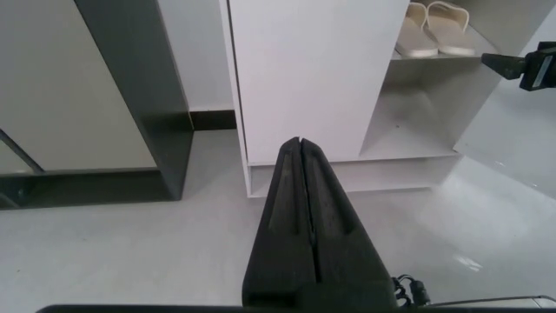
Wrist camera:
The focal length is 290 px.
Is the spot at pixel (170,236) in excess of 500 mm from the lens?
yes
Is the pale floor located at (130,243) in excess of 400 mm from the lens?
yes
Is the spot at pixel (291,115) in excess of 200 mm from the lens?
yes
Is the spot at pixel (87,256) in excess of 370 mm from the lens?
yes
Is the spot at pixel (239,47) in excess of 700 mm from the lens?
no
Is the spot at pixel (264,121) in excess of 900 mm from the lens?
no
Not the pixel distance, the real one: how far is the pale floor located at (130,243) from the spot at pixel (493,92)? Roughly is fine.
I get 814 mm.
